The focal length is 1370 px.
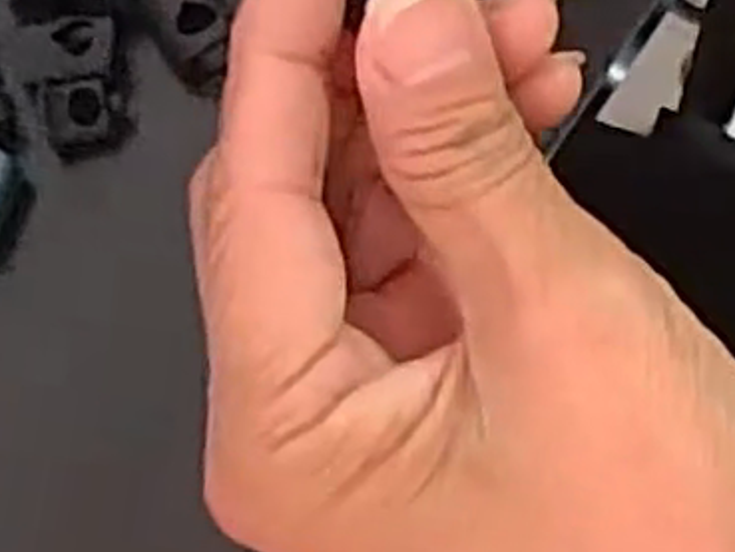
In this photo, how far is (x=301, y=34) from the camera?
19.3cm

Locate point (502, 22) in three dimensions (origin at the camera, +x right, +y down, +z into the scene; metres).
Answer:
(0.020, -0.038, 0.201)

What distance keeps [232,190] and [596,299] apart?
0.052 metres

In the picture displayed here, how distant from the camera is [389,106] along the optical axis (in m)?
0.193

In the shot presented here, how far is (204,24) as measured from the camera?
0.273 meters

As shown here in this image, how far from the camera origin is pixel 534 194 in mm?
189

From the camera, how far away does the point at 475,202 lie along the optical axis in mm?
189

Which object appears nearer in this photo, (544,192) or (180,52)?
(544,192)

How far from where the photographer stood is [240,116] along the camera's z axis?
19.2 centimetres

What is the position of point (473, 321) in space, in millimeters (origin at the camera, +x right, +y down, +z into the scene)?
(15, 6, 193)

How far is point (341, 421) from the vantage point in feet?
0.613

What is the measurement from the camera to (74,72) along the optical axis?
10.71 inches

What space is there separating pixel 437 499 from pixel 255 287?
0.125 feet

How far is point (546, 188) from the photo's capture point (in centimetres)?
19.1

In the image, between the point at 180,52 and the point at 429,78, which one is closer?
the point at 429,78

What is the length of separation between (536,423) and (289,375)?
3.4cm

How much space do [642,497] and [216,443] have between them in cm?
5.9

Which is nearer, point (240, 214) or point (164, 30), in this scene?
point (240, 214)

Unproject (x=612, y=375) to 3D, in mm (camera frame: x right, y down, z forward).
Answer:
(32, 13, 177)
